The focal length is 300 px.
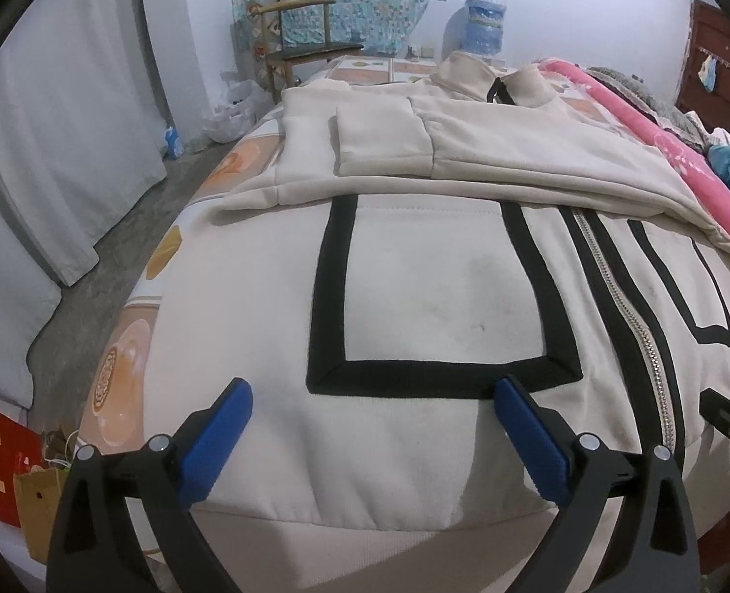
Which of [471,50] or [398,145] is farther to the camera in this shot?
[471,50]

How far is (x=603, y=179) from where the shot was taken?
164 millimetres

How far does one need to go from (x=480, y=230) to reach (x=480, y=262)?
0.03m

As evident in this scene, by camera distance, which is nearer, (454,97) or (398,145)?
(398,145)

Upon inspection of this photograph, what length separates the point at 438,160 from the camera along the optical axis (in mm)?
179

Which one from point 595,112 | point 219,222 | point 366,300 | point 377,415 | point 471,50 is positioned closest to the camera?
point 377,415

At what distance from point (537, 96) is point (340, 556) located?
0.47m

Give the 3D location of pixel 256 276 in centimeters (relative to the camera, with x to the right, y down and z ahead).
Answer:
(-5.4, -1.0, 14.3)

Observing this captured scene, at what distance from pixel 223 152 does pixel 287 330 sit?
1508mm

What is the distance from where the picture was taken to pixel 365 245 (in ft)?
0.50

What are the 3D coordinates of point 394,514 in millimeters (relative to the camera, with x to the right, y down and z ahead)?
(10, 76, 85)

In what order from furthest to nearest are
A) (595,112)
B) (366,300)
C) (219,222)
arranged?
(595,112) > (219,222) > (366,300)

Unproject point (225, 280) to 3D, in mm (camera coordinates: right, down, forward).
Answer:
(-71, -8, 141)

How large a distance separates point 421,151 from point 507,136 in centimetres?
10.6

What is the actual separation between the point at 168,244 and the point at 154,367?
4.01 inches

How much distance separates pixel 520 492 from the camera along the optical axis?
81 millimetres

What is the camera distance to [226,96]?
4.442 ft

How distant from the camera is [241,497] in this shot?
0.09 metres

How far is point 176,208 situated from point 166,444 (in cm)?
125.8

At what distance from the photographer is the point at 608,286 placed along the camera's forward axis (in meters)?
0.14

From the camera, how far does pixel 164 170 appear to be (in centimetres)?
114.9

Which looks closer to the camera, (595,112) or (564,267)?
(564,267)

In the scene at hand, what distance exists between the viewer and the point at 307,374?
0.371 feet
